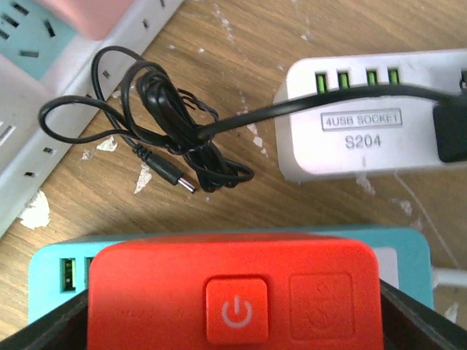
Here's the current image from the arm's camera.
For someone standing across from the camera and looking straight back at it, is the red cube adapter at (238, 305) to the left or right of the teal power strip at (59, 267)? -> Left
To put a marker next to the red cube adapter on the side nearest the teal power strip, should it go on the right or left of the red cube adapter in the photo? -> Left
If an ultrasonic sensor beside the lens pinged both, which echo would return first: the teal power strip or the red cube adapter? -> The red cube adapter
Moving straight from the camera at a steady speed, which of the red cube adapter or the teal power strip would be reached sooner? -> The red cube adapter
